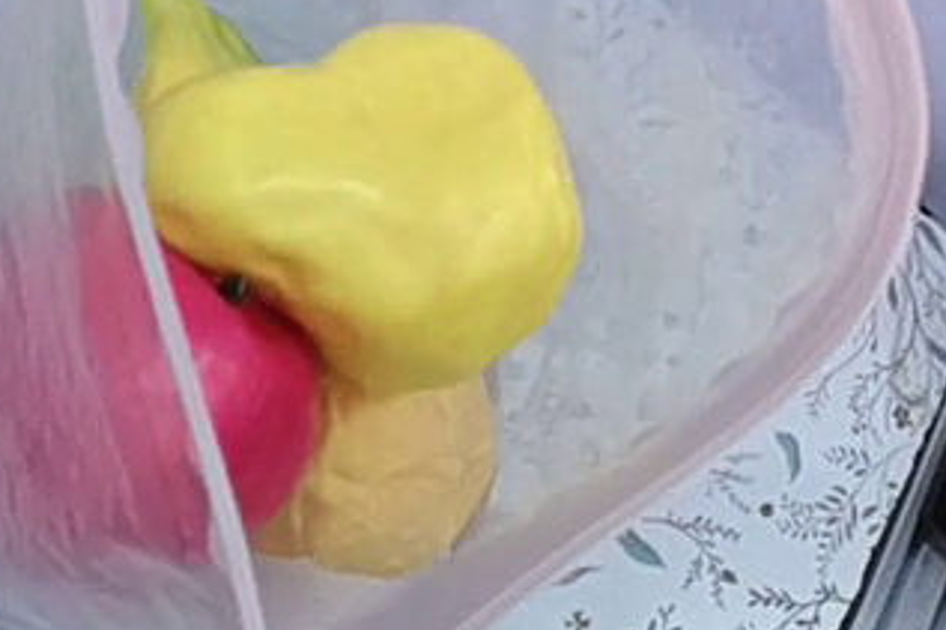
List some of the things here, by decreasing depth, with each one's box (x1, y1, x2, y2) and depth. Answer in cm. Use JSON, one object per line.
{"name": "yellow pear", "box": [254, 376, 498, 579], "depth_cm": 22.0}
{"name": "yellow pear", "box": [140, 24, 582, 394], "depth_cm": 16.3}

